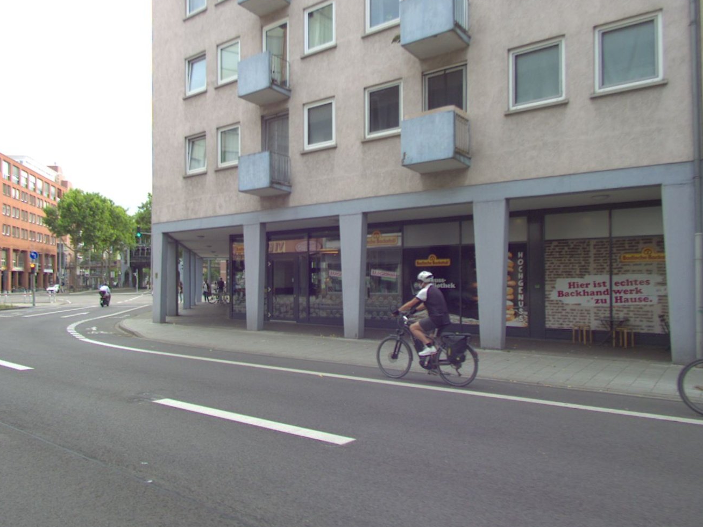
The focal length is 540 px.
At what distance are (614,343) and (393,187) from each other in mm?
6479

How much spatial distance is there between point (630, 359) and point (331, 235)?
42.5 feet

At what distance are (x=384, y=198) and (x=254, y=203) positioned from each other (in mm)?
4755

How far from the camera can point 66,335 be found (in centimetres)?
1552

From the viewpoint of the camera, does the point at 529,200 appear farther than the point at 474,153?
Yes

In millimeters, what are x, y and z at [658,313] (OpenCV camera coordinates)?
(7168, 1165, 13651)

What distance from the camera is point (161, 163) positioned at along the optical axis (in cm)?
1964

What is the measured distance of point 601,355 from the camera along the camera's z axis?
11.6m

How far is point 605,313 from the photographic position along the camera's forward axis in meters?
14.3

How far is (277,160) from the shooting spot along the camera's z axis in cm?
1630

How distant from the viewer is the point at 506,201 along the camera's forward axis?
1262 centimetres

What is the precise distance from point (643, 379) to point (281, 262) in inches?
633

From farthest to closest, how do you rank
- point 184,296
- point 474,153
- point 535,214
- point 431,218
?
point 184,296, point 431,218, point 535,214, point 474,153

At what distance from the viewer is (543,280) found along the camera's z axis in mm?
15102

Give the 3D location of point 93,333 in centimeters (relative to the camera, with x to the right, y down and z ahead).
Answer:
(-837, 221, 1656)

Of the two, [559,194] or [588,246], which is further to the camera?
[588,246]

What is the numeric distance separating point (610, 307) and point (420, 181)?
5.63 m

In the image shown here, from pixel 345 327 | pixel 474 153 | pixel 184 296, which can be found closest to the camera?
pixel 474 153

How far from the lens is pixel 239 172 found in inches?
628

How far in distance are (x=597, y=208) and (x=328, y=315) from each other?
888 centimetres

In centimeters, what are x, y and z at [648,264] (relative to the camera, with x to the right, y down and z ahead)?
(702, 3, 1380)

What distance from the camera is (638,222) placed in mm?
13931

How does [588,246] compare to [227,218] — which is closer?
[588,246]
